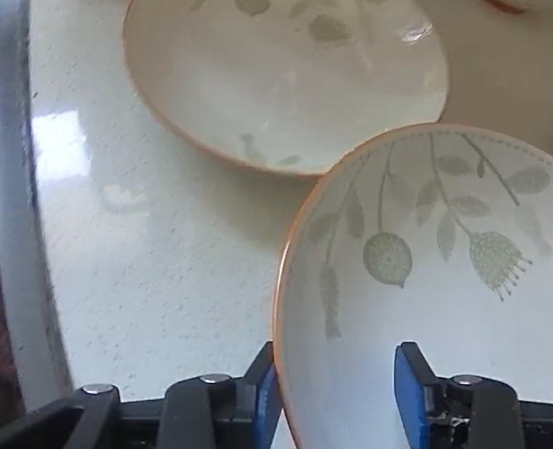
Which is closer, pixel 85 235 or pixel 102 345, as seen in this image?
pixel 102 345

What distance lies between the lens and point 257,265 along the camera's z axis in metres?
0.253

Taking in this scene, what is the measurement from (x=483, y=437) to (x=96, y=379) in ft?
0.598

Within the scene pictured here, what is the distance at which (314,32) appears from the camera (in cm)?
32.4

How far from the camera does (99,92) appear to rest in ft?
0.920

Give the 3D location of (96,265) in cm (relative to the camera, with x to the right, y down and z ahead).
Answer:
(-8.4, 1.9, 23.9)

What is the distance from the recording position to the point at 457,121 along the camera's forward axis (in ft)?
1.050

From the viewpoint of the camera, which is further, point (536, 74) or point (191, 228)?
point (536, 74)

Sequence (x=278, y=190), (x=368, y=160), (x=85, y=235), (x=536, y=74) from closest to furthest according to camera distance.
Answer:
(x=368, y=160) → (x=85, y=235) → (x=278, y=190) → (x=536, y=74)

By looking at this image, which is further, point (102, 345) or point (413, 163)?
point (102, 345)

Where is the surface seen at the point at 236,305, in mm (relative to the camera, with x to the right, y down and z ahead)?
(-19, 37, 242)

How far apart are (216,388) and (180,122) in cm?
18.9

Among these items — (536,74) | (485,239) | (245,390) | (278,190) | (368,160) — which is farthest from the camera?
(536,74)

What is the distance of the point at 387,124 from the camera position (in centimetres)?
29.2

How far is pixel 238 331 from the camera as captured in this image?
237 millimetres

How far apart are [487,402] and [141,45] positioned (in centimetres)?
24.6

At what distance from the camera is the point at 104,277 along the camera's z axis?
9.33 inches

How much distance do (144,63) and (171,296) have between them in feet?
0.393

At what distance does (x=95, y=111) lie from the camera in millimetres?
274

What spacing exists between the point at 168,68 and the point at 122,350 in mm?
153

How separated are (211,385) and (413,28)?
0.277 m

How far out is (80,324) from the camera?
22.6 cm

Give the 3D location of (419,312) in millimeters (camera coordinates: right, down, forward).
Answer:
(53, 33, 193)
